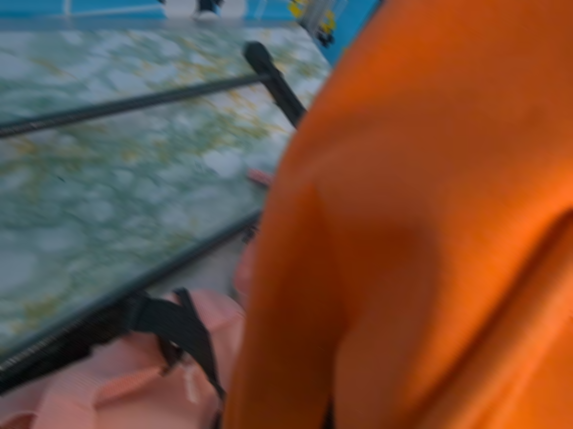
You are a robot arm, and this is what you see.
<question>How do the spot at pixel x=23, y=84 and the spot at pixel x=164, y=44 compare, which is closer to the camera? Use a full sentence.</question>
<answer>Between the spot at pixel x=23, y=84 and the spot at pixel x=164, y=44, the lens is nearest to the spot at pixel x=23, y=84.</answer>
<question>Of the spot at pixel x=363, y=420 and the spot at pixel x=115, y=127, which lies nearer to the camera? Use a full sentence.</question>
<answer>Comparing the spot at pixel x=363, y=420 with the spot at pixel x=115, y=127, the nearer to the camera is the spot at pixel x=363, y=420.</answer>
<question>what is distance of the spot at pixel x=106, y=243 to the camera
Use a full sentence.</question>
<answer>Relative to the camera, the spot at pixel x=106, y=243 sits at a depth of 374 millimeters.</answer>
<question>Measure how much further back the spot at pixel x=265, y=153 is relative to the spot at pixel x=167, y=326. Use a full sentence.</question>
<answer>Taking the spot at pixel x=167, y=326 as the reference, the spot at pixel x=265, y=153 is farther away by 217 millimeters.</answer>
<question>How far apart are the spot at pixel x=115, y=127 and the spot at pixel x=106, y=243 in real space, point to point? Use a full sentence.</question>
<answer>A string stretched from the spot at pixel x=115, y=127 to the spot at pixel x=106, y=243 would measure 136 millimeters.</answer>
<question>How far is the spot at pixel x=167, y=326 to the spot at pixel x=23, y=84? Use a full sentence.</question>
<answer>The vector from the spot at pixel x=167, y=326 to the spot at pixel x=23, y=84 has a length of 310 millimeters.</answer>
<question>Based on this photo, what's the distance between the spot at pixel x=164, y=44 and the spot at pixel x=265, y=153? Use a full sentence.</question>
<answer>distance from the spot at pixel x=164, y=44 to the spot at pixel x=265, y=153 is roughly 207 millimeters</answer>
